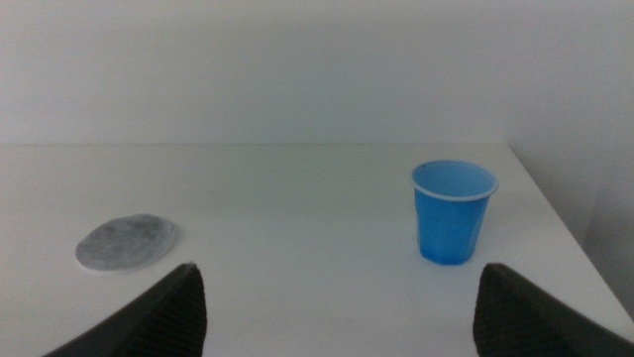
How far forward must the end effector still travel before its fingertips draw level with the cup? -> Approximately 279 mm.
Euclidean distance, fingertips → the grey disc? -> Around 372 mm to the grey disc.
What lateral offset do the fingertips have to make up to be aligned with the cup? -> About 117 mm right, I think.
